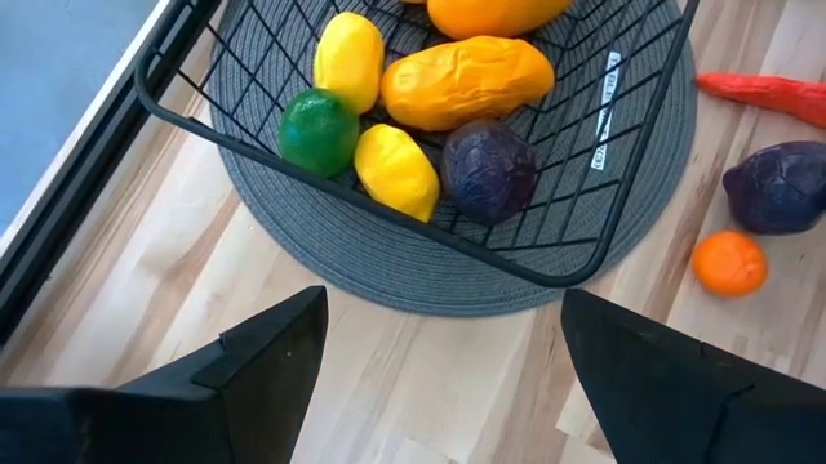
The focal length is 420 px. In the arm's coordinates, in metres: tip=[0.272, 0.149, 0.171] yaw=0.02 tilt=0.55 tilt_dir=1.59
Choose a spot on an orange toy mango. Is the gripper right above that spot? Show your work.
Orange toy mango: at (466, 81)
Spot straight below the gripper: (432, 315)
Error right in the image ≈ 0.022 m
Error up in the image ≈ 0.148 m
Image right, in the arm's axes = (cos(yaw), sin(yaw)) = (cos(0.02), sin(0.02)) = (1.000, 0.020)
Image up, in the arm's axes = (-sin(yaw), cos(yaw)) = (-0.020, 1.000)
Move = error right × image right + error up × image up = 0.022 × (1.000, 0.020) + 0.148 × (-0.020, 1.000) = (0.019, 0.148) m
Goal = tip + move = (0.272, 0.149) + (0.019, 0.148) = (0.291, 0.297) m
Length of the move = √(0.019² + 0.148²) = 0.149 m
Lined up (within 0.02 m)? 0.149 ≥ 0.02, so no
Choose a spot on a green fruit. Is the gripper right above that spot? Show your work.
Green fruit: at (319, 123)
Spot straight below the gripper: (432, 315)
Error right in the image ≈ -0.068 m
Error up in the image ≈ 0.112 m
Image right, in the arm's axes = (cos(yaw), sin(yaw)) = (cos(0.02), sin(0.02)) = (1.000, 0.020)
Image up, in the arm's axes = (-sin(yaw), cos(yaw)) = (-0.020, 1.000)
Move = error right × image right + error up × image up = -0.068 × (1.000, 0.020) + 0.112 × (-0.020, 1.000) = (-0.070, 0.111) m
Goal = tip + move = (0.272, 0.149) + (-0.070, 0.111) = (0.202, 0.260) m
Length of the move = √((-0.070)² + 0.111²) = 0.131 m
Lined up (within 0.02 m)? 0.131 ≥ 0.02, so no
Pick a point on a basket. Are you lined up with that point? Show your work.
Basket: at (563, 123)
Spot straight below the gripper: (432, 315)
Error right in the image ≈ 0.099 m
Error up in the image ≈ 0.141 m
Image right, in the arm's axes = (cos(yaw), sin(yaw)) = (cos(0.02), sin(0.02)) = (1.000, 0.020)
Image up, in the arm's axes = (-sin(yaw), cos(yaw)) = (-0.020, 1.000)
Move = error right × image right + error up × image up = 0.099 × (1.000, 0.020) + 0.141 × (-0.020, 1.000) = (0.096, 0.143) m
Goal = tip + move = (0.272, 0.149) + (0.096, 0.143) = (0.368, 0.292) m
Length of the move = √(0.096² + 0.143²) = 0.172 m
Lined up (within 0.02 m)? 0.172 ≥ 0.02, so no
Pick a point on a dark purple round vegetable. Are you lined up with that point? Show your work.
Dark purple round vegetable: at (776, 184)
Spot straight below the gripper: (432, 315)
Error right in the image ≈ 0.215 m
Error up in the image ≈ 0.079 m
Image right, in the arm's axes = (cos(yaw), sin(yaw)) = (cos(0.02), sin(0.02)) = (1.000, 0.020)
Image up, in the arm's axes = (-sin(yaw), cos(yaw)) = (-0.020, 1.000)
Move = error right × image right + error up × image up = 0.215 × (1.000, 0.020) + 0.079 × (-0.020, 1.000) = (0.213, 0.083) m
Goal = tip + move = (0.272, 0.149) + (0.213, 0.083) = (0.485, 0.232) m
Length of the move = √(0.213² + 0.083²) = 0.229 m
Lined up (within 0.02 m)? 0.229 ≥ 0.02, so no
